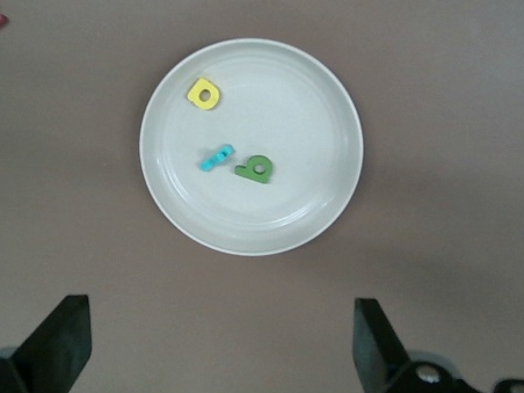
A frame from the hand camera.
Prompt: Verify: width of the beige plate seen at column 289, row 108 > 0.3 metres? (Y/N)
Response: N

